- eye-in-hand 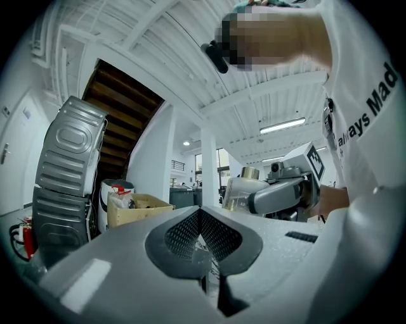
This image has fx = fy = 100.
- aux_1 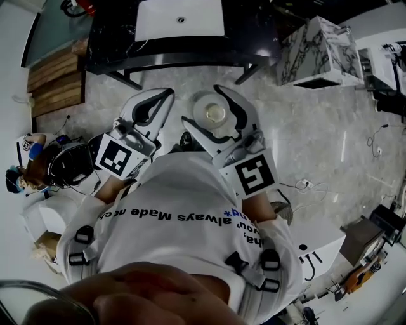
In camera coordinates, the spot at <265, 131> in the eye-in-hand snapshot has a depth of 2.02 metres.
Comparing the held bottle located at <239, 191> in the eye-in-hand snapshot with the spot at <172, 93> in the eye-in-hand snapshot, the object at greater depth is the spot at <172, 93> in the eye-in-hand snapshot.
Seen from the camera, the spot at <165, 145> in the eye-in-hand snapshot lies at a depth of 1.32 metres.
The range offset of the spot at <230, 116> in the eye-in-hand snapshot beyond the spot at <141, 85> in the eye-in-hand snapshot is 0.96 metres.
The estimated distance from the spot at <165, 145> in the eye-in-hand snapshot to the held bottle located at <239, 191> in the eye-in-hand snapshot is 1.36 metres.
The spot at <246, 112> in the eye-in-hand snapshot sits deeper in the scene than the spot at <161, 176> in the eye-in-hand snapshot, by 0.82 metres.
